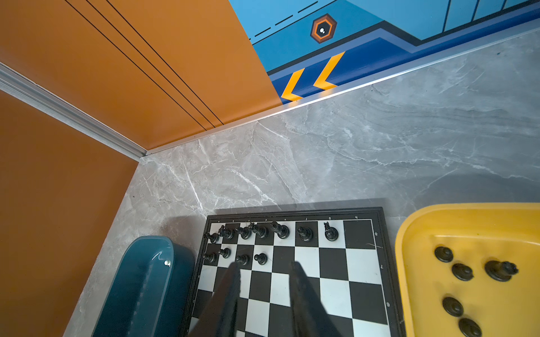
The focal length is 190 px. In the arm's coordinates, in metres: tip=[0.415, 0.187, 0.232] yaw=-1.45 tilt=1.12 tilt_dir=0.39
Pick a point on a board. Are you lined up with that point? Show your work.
Board: pixel (347, 266)
Where the gripper would land if lowered straight down: (336, 286)
Offset right in the image ≈ 0.018 m
Offset up in the image ≈ 0.020 m
Image right, in the arm's axes = (cos(yaw), sin(yaw)) = (cos(-1.45), sin(-1.45)) = (0.121, -0.993)
Image up, in the arm's axes = (-sin(yaw), cos(yaw)) = (0.993, 0.121)
Move = offset right × image right + offset up × image up = 0.018 × (0.121, -0.993) + 0.020 × (0.993, 0.121) = (0.022, -0.015) m
Goal = tip + move = (0.415, 0.187) + (0.022, -0.015) = (0.437, 0.172) m
Distance to move = √(0.022² + (-0.015)²) = 0.027 m
Lined up (within 0.02 m)? 0.027 ≥ 0.02, so no
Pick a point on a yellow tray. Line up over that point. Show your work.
Yellow tray: pixel (486, 232)
Where the gripper would land if lowered straight down: (336, 286)
Offset right in the image ≈ 0.163 m
Offset up in the image ≈ 0.043 m
Image right, in the arm's axes = (cos(yaw), sin(yaw)) = (cos(-1.45), sin(-1.45)) = (0.121, -0.993)
Image up, in the arm's axes = (-sin(yaw), cos(yaw)) = (0.993, 0.121)
Move = offset right × image right + offset up × image up = 0.163 × (0.121, -0.993) + 0.043 × (0.993, 0.121) = (0.062, -0.157) m
Goal = tip + move = (0.415, 0.187) + (0.062, -0.157) = (0.477, 0.030) m
Distance to move = √(0.062² + (-0.157)²) = 0.169 m
Already lined up (within 0.02 m)? 0.169 ≥ 0.02, so no
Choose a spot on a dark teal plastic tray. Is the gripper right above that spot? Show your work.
Dark teal plastic tray: pixel (145, 302)
Where the gripper would land if lowered straight down: (336, 286)
Offset right in the image ≈ -0.394 m
Offset up in the image ≈ -0.019 m
Image right, in the arm's axes = (cos(yaw), sin(yaw)) = (cos(-1.45), sin(-1.45)) = (0.121, -0.993)
Image up, in the arm's axes = (-sin(yaw), cos(yaw)) = (0.993, 0.121)
Move = offset right × image right + offset up × image up = -0.394 × (0.121, -0.993) + (-0.019) × (0.993, 0.121) = (-0.067, 0.389) m
Goal = tip + move = (0.415, 0.187) + (-0.067, 0.389) = (0.348, 0.576) m
Distance to move = √((-0.067)² + 0.389²) = 0.395 m
Lined up (within 0.02 m)? 0.395 ≥ 0.02, so no
